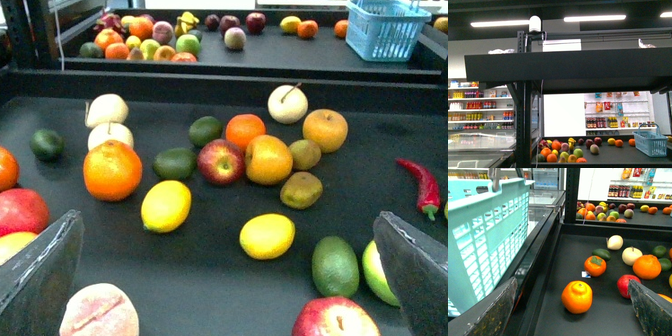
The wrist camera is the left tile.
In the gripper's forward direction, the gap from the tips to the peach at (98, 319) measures 15 centimetres.
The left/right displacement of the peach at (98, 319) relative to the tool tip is 11 centimetres to the left.
